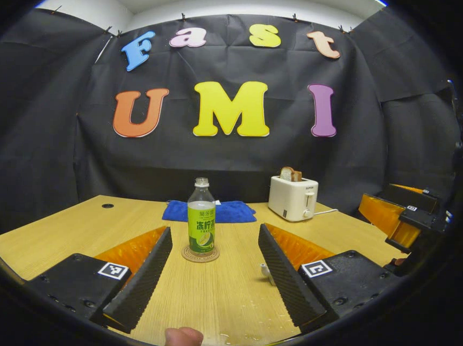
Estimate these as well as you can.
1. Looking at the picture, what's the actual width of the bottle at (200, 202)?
Approx. 0.052 metres
